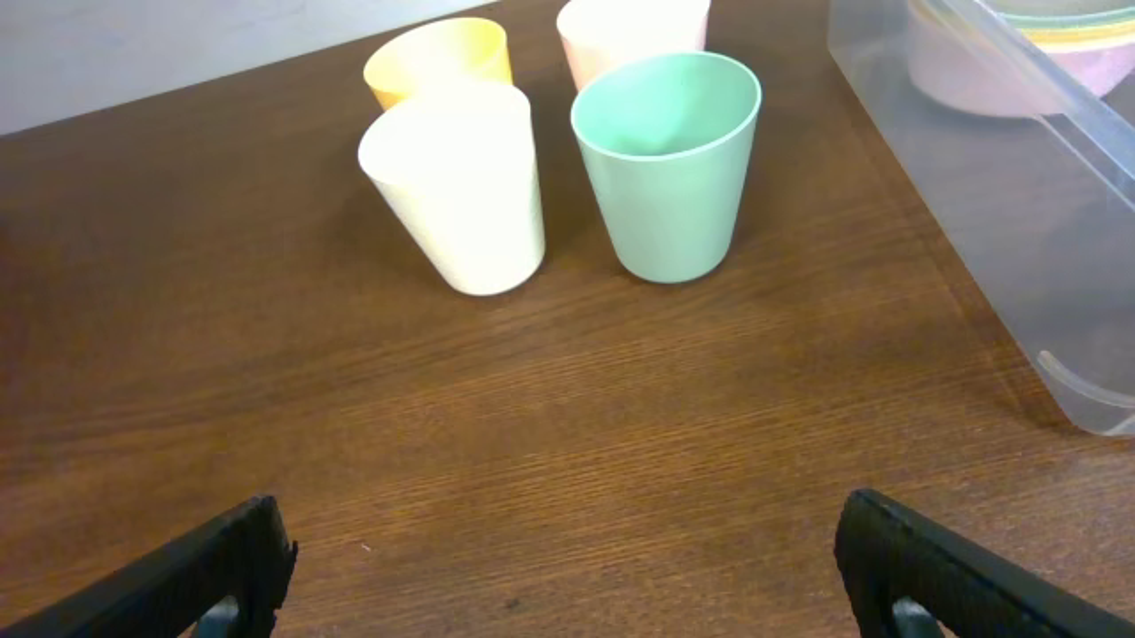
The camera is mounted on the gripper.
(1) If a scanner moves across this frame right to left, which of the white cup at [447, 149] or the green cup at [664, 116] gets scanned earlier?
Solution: the green cup
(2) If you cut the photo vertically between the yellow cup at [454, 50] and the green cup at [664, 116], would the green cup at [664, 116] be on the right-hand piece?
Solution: yes
